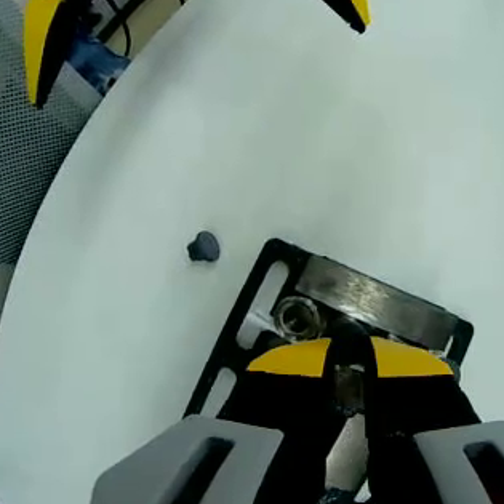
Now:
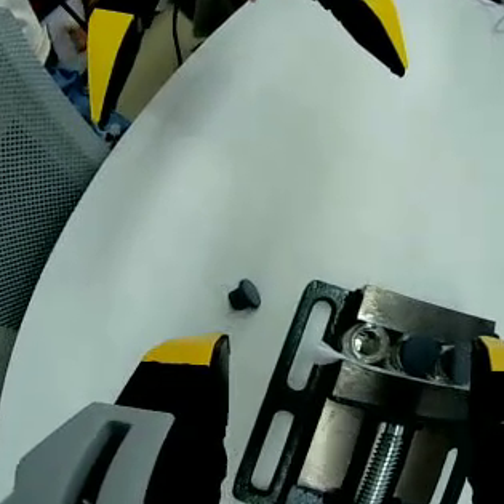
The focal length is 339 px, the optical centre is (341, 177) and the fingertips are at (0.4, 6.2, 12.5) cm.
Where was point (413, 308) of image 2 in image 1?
[366, 286]
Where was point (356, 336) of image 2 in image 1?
[286, 309]
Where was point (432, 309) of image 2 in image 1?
[388, 291]
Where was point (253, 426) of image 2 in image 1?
[198, 381]
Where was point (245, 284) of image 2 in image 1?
[203, 237]
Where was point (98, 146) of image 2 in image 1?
[92, 95]
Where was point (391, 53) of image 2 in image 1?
[348, 6]
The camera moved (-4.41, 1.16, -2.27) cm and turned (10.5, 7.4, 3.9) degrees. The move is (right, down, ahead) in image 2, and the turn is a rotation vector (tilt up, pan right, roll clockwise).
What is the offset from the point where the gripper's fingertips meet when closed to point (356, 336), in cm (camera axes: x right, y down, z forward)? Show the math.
Match in image 1: (286, 309)
Lens distortion: large, but it mostly cancels out here
Corrected for the turn = (286, 309) rotated by (-10.5, -7.4, -3.9) degrees = (245, 398)
Disparity in x = 245 − 356 = -111 px
Pixels from centre = 245 − 341 = -96 px
Depth = (focal length × move right − pixels from centre × move ahead) ÷ disparity = (339 × (-4.41) − (-96) × (-2.27)) ÷ (-111) = (-1494.99 − 217.92) ÷ (-111) = -1712.91 ÷ (-111) = 15.4 cm
Right of the camera ≈ 0.7 cm
Down from the camera ≈ 7.8 cm
Offset = (right, down, depth) − fingertips = (0.7, 7.8, 15.4) − (0.4, 6.2, 12.5) = (0.3, 1.6, 2.9) cm
Between the fingers? no
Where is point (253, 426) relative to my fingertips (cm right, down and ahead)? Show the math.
Match in image 1: (198, 381)
Lens distortion: too large to triangulate
Depth by eye ≈ 15.3 cm
Right of the camera ≈ -5.1 cm
Down from the camera ≈ 14.4 cm
Offset = (right, down, depth) − fingertips = (-5.1, 14.4, 15.3) − (0.4, 6.2, 12.5) = (-5.5, 8.2, 2.8) cm
Between the fingers? no
